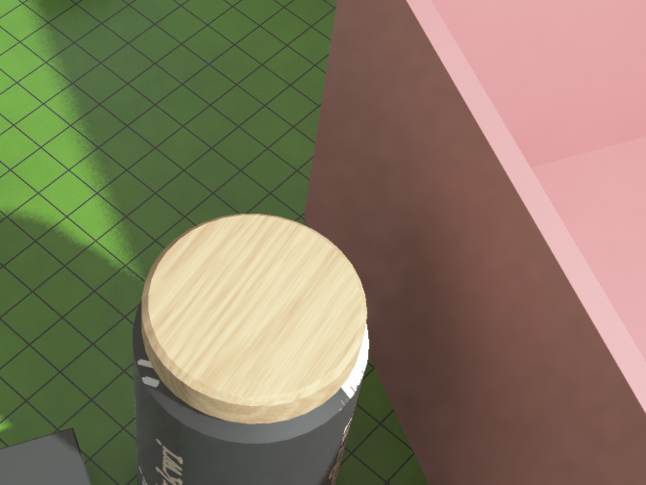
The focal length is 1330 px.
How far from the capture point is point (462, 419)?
0.446 m

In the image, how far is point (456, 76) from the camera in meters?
0.385

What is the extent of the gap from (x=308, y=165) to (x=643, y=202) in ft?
0.483

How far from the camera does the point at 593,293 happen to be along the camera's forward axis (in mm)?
347

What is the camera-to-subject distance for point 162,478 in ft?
1.410

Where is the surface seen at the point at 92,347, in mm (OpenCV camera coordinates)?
(-90, 41, 515)

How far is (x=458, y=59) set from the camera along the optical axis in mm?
389

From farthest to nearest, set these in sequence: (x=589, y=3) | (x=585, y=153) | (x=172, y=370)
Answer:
(x=585, y=153) → (x=589, y=3) → (x=172, y=370)

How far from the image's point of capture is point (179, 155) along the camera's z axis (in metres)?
0.573

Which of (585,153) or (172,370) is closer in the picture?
(172,370)

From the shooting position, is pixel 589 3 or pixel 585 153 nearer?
pixel 589 3

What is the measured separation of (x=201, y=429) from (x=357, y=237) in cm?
13.8

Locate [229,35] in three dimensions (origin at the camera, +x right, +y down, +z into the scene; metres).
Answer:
(-0.044, -0.096, 0.616)

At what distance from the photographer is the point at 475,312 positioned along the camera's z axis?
0.413 metres

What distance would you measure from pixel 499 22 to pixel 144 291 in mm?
182

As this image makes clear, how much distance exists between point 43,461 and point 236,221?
0.122 m

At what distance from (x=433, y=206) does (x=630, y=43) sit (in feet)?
0.520

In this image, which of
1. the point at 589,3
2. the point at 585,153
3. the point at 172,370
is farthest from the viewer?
the point at 585,153

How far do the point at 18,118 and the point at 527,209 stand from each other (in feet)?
0.949

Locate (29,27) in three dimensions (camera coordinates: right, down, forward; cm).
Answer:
(-13.5, -9.9, 60.6)

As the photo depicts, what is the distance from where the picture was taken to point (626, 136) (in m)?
0.595

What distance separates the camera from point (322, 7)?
0.632 metres
